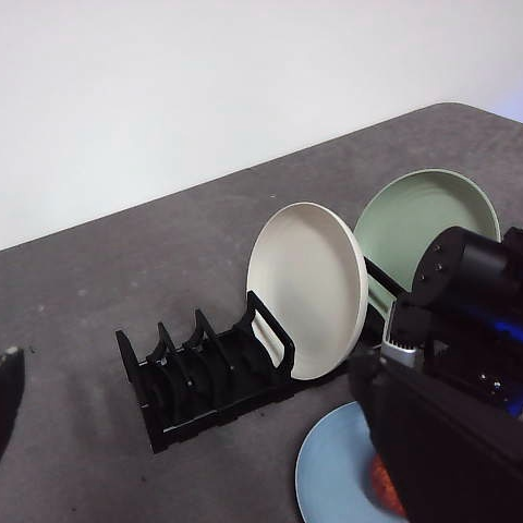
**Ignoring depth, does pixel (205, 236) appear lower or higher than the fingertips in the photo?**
higher

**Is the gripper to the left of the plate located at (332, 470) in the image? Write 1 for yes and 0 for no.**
1

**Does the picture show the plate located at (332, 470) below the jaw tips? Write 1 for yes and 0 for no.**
1

